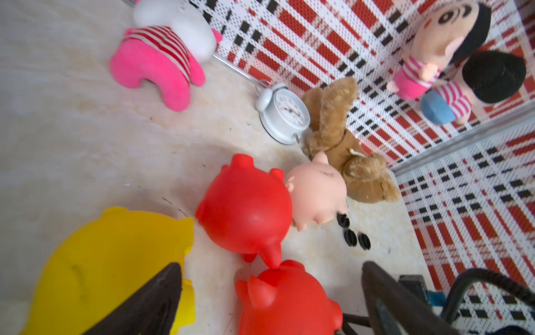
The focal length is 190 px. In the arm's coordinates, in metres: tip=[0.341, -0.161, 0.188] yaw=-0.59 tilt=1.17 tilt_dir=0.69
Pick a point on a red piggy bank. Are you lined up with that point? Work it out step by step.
Red piggy bank: at (244, 211)
Where the gripper would land if lowered straight down: (184, 291)
Error right in the picture ≈ 0.025 m
Error up in the picture ≈ 0.066 m
Picture right, in the arm's axes = (cos(yaw), sin(yaw)) = (cos(-0.59), sin(-0.59)) = (0.831, -0.556)
Picture up, in the arm's axes = (-sin(yaw), cos(yaw)) = (0.556, 0.831)
Move = error right · picture right + error up · picture up = 0.025 · (0.831, -0.556) + 0.066 · (0.556, 0.831) = (0.057, 0.041) m
New position = tip + move = (0.341, -0.161) + (0.057, 0.041) = (0.398, -0.120) m
Length of the move = √(0.057² + 0.041²) = 0.070 m
Lined up (within 0.02 m)? 0.070 ≥ 0.02, so no
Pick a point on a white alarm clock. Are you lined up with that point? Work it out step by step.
White alarm clock: at (285, 116)
Where the gripper would land if lowered straight down: (184, 291)
Error right in the picture ≈ 0.116 m
Error up in the picture ≈ 0.290 m
Picture right, in the arm's axes = (cos(yaw), sin(yaw)) = (cos(-0.59), sin(-0.59)) = (0.831, -0.556)
Picture up, in the arm's axes = (-sin(yaw), cos(yaw)) = (0.556, 0.831)
Move = error right · picture right + error up · picture up = 0.116 · (0.831, -0.556) + 0.290 · (0.556, 0.831) = (0.258, 0.176) m
New position = tip + move = (0.341, -0.161) + (0.258, 0.176) = (0.599, 0.015) m
Length of the move = √(0.258² + 0.176²) = 0.312 m
Lined up (within 0.02 m)? 0.312 ≥ 0.02, so no
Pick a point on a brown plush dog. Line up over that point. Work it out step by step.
Brown plush dog: at (372, 187)
Where the gripper would land if lowered straight down: (184, 291)
Error right in the picture ≈ 0.340 m
Error up in the picture ≈ 0.191 m
Picture right, in the arm's axes = (cos(yaw), sin(yaw)) = (cos(-0.59), sin(-0.59)) = (0.831, -0.556)
Picture up, in the arm's axes = (-sin(yaw), cos(yaw)) = (0.556, 0.831)
Move = error right · picture right + error up · picture up = 0.340 · (0.831, -0.556) + 0.191 · (0.556, 0.831) = (0.389, -0.030) m
New position = tip + move = (0.341, -0.161) + (0.389, -0.030) = (0.730, -0.191) m
Length of the move = √(0.389² + (-0.030)²) = 0.390 m
Lined up before the move (within 0.02 m)? 0.390 ≥ 0.02, so no
